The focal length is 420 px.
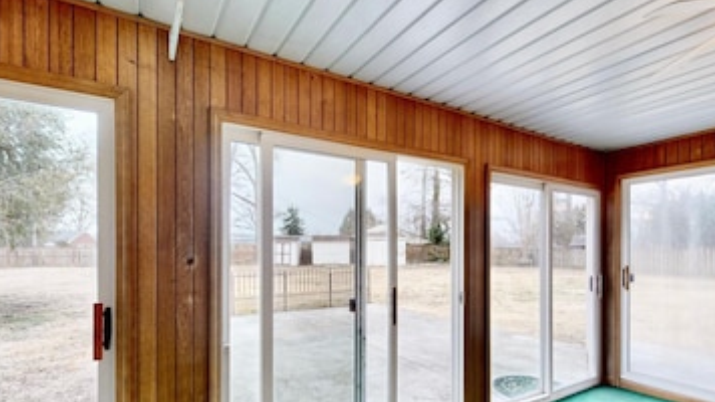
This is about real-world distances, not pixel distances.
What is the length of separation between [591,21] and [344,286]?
6.00ft

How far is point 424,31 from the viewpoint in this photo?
2141mm

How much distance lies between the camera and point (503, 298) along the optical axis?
3.50 metres

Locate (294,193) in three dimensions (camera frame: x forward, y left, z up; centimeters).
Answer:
(243, 39, 2)

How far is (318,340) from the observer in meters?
2.43

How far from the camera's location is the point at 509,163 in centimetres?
369

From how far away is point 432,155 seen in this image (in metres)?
3.09

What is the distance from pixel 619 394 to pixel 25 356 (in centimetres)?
474

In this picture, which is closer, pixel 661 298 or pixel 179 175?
pixel 179 175

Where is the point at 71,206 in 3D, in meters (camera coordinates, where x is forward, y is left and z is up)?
(1.76, 1.28, -0.03)

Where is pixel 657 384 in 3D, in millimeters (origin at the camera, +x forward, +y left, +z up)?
(3974, -2830, -1788)

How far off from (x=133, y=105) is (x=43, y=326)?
41.8 inches

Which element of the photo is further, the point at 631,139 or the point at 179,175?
the point at 631,139

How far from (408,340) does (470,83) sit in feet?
5.79

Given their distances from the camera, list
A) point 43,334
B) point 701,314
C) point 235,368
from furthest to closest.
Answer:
point 701,314
point 235,368
point 43,334

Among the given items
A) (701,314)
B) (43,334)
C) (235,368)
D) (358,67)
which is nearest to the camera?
(43,334)

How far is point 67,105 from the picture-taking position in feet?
5.88

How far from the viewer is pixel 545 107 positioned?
3260mm

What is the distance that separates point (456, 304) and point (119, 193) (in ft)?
7.90

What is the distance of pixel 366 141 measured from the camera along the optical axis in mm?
2731

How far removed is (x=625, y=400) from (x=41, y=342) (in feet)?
15.0

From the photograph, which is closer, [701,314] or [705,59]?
[705,59]

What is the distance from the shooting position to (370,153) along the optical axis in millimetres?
2759
